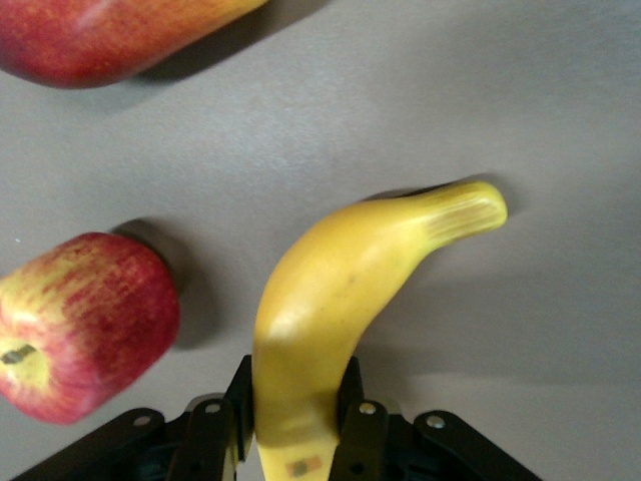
- Which is the closer of the two, point (610, 92) or point (413, 324)?
- point (610, 92)
- Which is the closer of the two, point (110, 172) or the banana at (331, 310)?
- the banana at (331, 310)
- Depth of point (50, 309) from the viewer, in cm?
- roughly 13.0 cm
- From the banana at (331, 310), how far is point (413, 324), in cm?
- roughly 5.2 cm
- Give the depth of point (551, 55) relative to the camera. [cm]
- roughly 11.4 cm
